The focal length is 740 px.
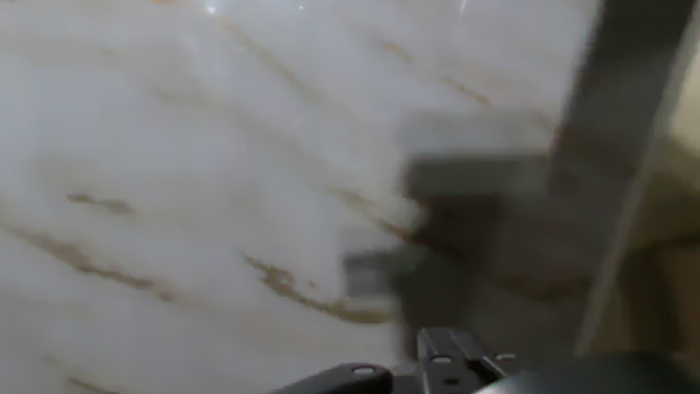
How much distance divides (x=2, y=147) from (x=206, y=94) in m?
0.137

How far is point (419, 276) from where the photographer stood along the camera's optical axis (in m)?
0.512

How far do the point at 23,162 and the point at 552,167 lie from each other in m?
0.348

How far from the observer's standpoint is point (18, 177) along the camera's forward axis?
0.480 meters

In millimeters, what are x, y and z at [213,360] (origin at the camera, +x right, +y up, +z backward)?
(-95, -113, -515)

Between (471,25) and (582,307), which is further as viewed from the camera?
(582,307)

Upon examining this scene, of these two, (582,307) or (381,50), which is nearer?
(381,50)

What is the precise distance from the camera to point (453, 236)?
19.98 inches

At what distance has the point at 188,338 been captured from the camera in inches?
20.11

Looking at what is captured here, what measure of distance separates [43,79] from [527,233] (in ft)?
1.095

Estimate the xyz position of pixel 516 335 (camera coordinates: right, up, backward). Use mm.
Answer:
(115, -96, -526)

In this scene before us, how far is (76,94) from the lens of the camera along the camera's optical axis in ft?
1.547

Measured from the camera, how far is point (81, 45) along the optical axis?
465mm

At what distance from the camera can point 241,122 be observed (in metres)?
0.482

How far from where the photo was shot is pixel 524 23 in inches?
18.90

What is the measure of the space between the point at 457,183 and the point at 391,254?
0.214 feet

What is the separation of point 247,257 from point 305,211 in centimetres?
5.0

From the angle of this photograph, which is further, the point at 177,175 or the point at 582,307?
the point at 582,307

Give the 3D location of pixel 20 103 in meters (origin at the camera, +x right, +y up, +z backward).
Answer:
(-0.211, 0.060, -0.470)

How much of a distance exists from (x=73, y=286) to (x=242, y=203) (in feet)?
0.419

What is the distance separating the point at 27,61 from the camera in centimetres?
46.5
